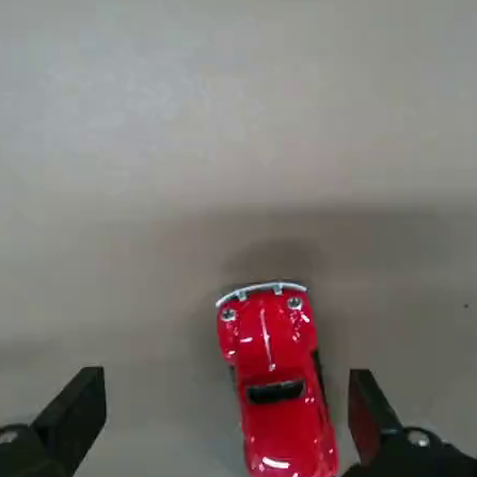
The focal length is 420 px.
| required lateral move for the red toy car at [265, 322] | right |
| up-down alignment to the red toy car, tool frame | 1 centimetre up |
